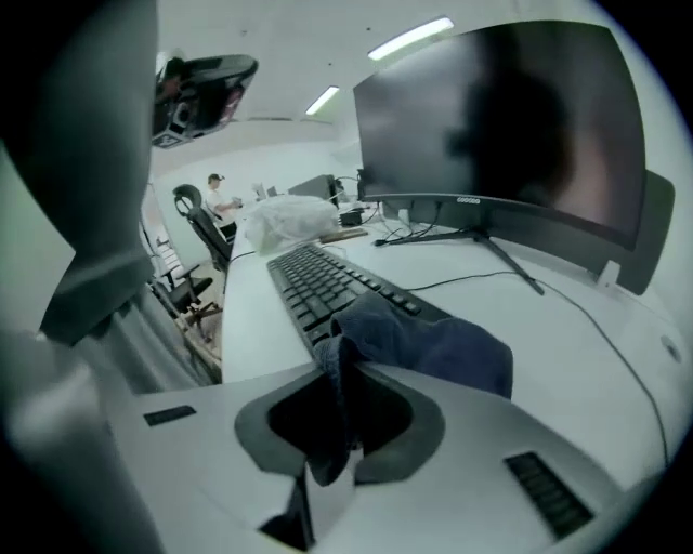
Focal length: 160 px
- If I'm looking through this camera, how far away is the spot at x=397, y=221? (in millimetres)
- approx. 567 millimetres
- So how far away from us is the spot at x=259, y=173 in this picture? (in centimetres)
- approx. 318.0 centimetres
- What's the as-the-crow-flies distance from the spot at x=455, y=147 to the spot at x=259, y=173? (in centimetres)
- approx. 430.2 centimetres
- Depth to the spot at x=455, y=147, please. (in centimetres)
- approx. 22.7 centimetres
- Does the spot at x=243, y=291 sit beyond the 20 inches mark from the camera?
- no
